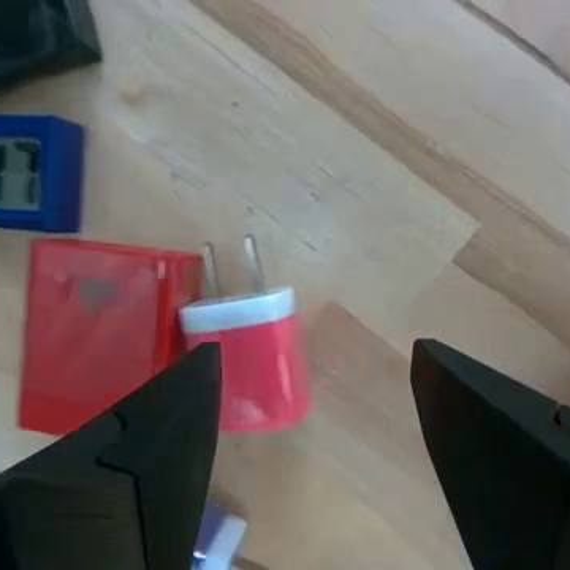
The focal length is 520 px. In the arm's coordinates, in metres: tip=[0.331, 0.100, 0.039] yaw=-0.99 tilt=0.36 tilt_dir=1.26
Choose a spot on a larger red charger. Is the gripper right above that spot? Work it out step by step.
Larger red charger: pixel (111, 292)
Where the gripper would land: (351, 330)
Offset right in the picture ≈ -0.062 m
Offset up in the picture ≈ 0.013 m
Picture right, in the arm's axes = (cos(yaw), sin(yaw)) = (cos(-0.99), sin(-0.99)) = (0.549, -0.836)
Picture up, in the arm's axes = (-sin(yaw), cos(yaw)) = (0.836, 0.549)
Move = offset right · picture right + offset up · picture up = -0.062 · (0.549, -0.836) + 0.013 · (0.836, 0.549) = (-0.023, 0.059) m
Target = tip + move = (0.331, 0.100) + (-0.023, 0.059) = (0.308, 0.159) m
Distance to move = √((-0.023)² + 0.059²) = 0.063 m
Lined up (within 0.02 m)? 0.063 ≥ 0.02, so no
